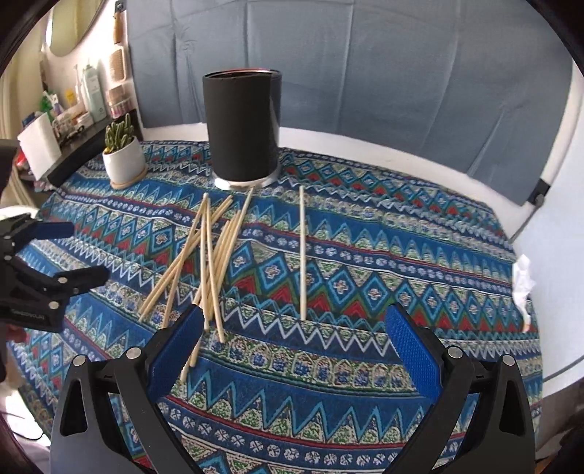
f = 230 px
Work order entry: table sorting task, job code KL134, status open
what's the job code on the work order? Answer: The job code is KL134.
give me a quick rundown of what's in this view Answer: A table covered with a blue, red and white patterned cloth has a bunch of thin wooden sticks lying on it, with one stick set apart from the rest. A black cylindrical container and a small plant in a white pot stand toward the back. Black and blue gripper fingers show at the bottom edge.
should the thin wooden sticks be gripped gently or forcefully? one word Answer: Gently
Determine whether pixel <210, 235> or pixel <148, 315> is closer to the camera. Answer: pixel <148, 315>
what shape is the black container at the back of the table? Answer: It's an upright cylinder.
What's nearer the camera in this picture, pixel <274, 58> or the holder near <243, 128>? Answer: the holder near <243, 128>
